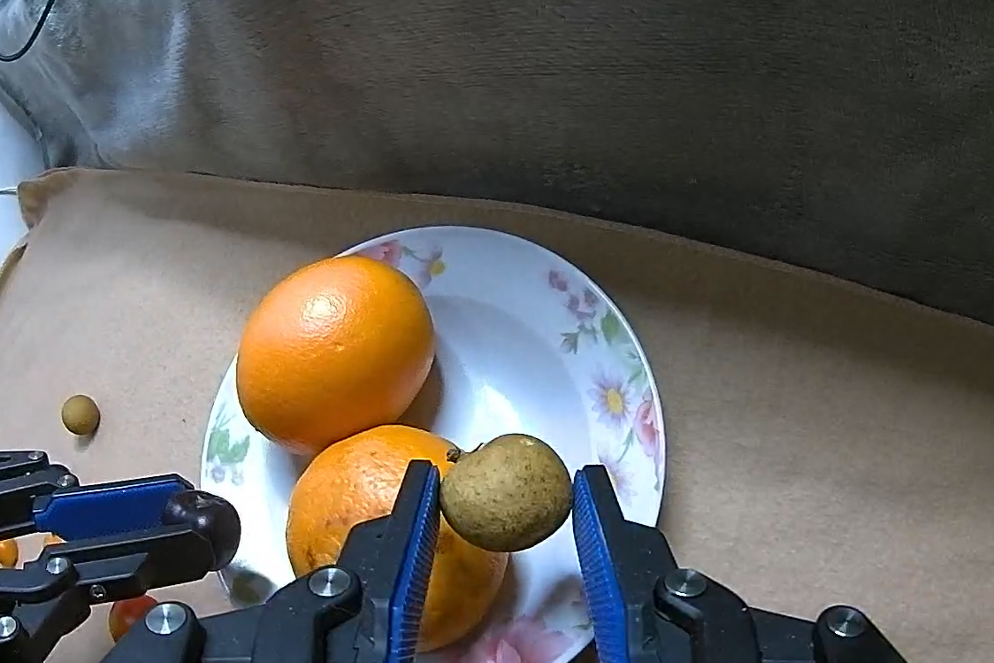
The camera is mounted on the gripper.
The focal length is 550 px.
Input: Grasp planning: width of the tan-green round fruit at (507, 491)?
Output: roughly 2.8 cm
Input: Which one is more in the foreground, the floral white plate or the tan fruit at (80, 416)?
Output: the floral white plate
Input: Which sits in front relative to the camera, the tan-green round fruit at (507, 491) or the dark round fruit at (199, 511)?
Output: the tan-green round fruit
